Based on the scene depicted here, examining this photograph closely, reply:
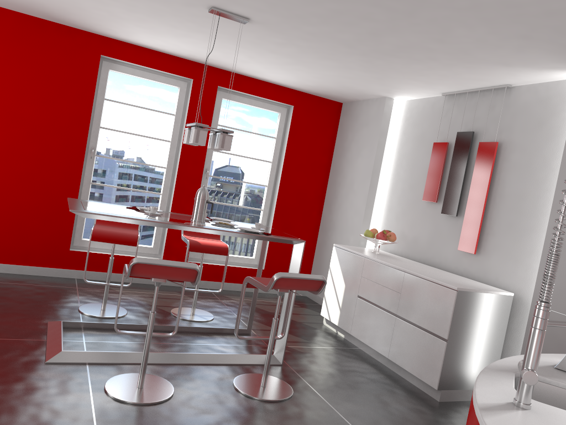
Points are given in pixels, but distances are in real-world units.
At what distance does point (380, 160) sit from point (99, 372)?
3763 millimetres

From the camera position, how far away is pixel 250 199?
20.3 feet

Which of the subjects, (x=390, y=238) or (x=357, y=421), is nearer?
(x=357, y=421)

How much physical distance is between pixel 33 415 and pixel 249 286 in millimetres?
1473

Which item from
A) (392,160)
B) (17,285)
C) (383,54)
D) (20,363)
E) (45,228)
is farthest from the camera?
(392,160)

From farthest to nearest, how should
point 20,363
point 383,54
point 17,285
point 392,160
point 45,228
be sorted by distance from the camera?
point 392,160, point 45,228, point 17,285, point 383,54, point 20,363

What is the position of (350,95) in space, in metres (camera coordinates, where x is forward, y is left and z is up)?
(5.88, -0.81, 1.40)

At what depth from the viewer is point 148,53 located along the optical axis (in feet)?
17.6

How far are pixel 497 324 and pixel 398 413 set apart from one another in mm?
1139

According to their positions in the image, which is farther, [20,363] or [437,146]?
[437,146]

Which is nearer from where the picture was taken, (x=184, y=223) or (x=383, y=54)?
(x=184, y=223)

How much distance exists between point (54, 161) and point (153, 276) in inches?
116

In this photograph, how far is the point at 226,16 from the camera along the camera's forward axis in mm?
3737

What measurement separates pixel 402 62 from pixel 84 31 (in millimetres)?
3256

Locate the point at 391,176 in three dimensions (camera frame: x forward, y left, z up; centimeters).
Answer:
(564, -124, 41)

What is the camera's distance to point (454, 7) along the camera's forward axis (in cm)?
289

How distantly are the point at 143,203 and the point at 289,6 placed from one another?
313 cm

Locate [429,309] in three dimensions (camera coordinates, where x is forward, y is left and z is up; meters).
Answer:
(3.85, -1.15, -0.76)

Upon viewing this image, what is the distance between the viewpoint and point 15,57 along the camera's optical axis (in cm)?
485

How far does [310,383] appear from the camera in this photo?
3605mm

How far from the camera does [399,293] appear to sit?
165 inches

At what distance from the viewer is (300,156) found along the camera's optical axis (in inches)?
247

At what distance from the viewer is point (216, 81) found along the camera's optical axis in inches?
225
